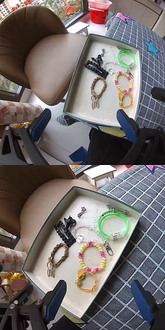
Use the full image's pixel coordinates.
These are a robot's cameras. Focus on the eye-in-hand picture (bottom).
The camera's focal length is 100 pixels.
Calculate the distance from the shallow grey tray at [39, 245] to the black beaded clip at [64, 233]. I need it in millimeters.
It comes to 87 millimeters.
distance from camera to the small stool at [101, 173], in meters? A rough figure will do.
It's about 0.76 meters away.
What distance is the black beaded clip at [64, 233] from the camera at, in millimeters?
The black beaded clip at [64, 233] sits about 264 millimeters away.
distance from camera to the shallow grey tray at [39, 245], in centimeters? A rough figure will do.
Its depth is about 28 centimeters.
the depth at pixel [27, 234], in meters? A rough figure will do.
Its depth is about 0.48 meters.
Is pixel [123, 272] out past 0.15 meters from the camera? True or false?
true
